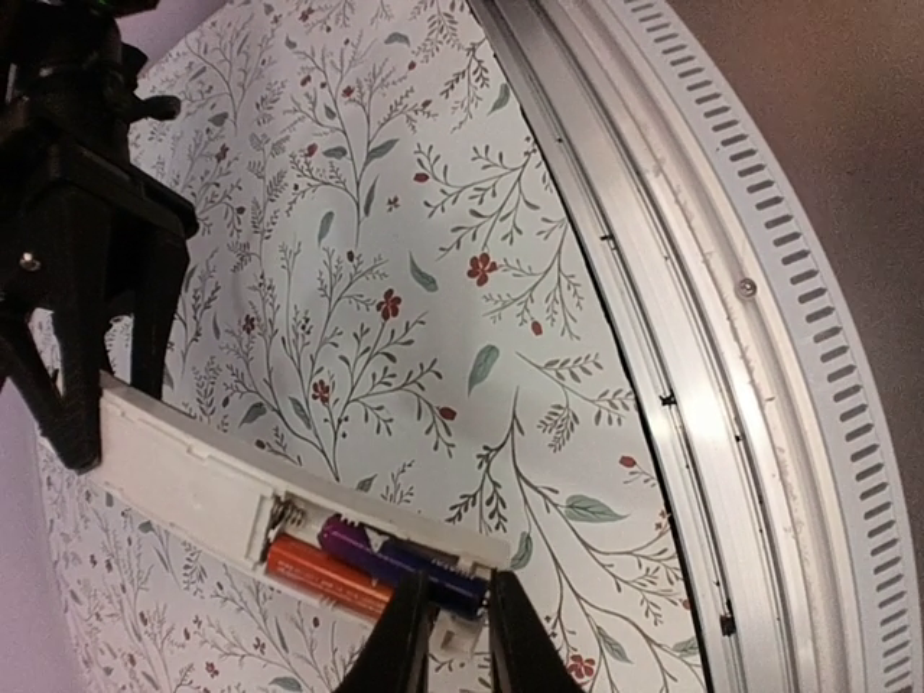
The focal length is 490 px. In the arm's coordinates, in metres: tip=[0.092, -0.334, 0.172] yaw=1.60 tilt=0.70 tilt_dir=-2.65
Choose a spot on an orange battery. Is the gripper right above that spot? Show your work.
Orange battery: pixel (299, 563)
Going straight down, the gripper lands at: (468, 586)
Offset right in the image ~ -0.042 m
Offset up in the image ~ 0.000 m
Image right, in the arm's axes = (cos(yaw), sin(yaw)) = (cos(1.60), sin(1.60)) = (-0.029, 1.000)
Image up, in the arm's axes = (-sin(yaw), cos(yaw)) = (-1.000, -0.029)
Move = offset right * image right + offset up * image up = -0.042 * (-0.029, 1.000) + 0.000 * (-1.000, -0.029) = (0.001, -0.042) m
Target = tip + move = (0.092, -0.334) + (0.001, -0.042) = (0.093, -0.376) m
Length of the move = sqrt(0.001**2 + (-0.042)**2) = 0.042 m
Lined up (within 0.02 m)? 0.042 >= 0.02, so no
